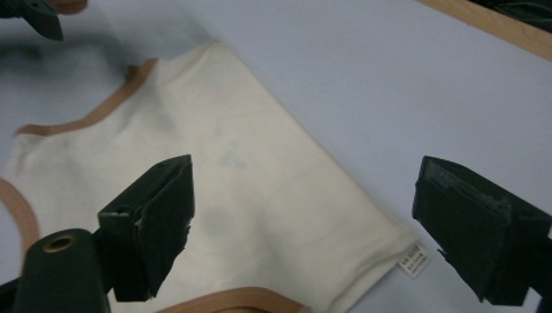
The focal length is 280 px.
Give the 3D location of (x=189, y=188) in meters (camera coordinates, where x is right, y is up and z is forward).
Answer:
(-0.028, -0.010, 0.091)

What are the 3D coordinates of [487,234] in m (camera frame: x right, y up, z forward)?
(0.050, -0.018, 0.066)

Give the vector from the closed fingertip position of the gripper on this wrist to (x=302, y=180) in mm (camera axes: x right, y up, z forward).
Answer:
(11, -12, 99)

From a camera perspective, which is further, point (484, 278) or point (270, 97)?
point (270, 97)

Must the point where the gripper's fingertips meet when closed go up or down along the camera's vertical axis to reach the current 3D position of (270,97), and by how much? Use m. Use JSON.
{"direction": "up", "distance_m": 0.062}

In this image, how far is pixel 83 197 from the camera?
209 millimetres

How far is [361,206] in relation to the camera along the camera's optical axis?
0.196 meters

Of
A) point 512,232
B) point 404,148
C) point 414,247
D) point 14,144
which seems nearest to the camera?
point 512,232

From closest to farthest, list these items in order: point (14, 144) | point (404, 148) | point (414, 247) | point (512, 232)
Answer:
point (512, 232), point (414, 247), point (404, 148), point (14, 144)

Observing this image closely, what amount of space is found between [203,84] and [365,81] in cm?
16.1

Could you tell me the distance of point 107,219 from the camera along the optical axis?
0.202ft

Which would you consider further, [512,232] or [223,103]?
[223,103]

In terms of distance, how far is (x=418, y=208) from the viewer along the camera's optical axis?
9.2cm

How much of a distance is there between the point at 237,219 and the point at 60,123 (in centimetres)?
20.1

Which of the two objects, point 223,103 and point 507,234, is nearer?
point 507,234

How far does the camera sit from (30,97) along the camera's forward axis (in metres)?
0.287

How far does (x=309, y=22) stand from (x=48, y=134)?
0.303m

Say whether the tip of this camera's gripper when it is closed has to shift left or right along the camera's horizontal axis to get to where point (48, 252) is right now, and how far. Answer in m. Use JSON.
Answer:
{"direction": "left", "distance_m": 0.056}

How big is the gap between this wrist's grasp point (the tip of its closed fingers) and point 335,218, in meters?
0.093

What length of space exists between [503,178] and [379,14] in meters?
0.248

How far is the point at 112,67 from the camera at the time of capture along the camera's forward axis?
12.29 inches

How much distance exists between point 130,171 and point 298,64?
0.631 ft

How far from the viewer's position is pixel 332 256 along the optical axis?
0.580 feet

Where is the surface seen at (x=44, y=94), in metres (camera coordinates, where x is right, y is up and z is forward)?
(-0.237, 0.063, 0.288)

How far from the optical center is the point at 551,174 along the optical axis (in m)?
0.208

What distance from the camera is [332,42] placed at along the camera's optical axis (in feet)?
1.056

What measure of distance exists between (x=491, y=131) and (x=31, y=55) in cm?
49.0
